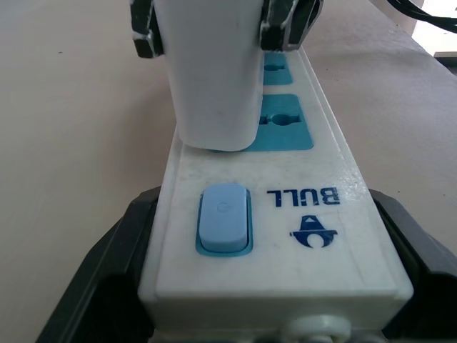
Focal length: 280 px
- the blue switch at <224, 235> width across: 1.2 cm
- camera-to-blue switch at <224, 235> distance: 6.3 cm
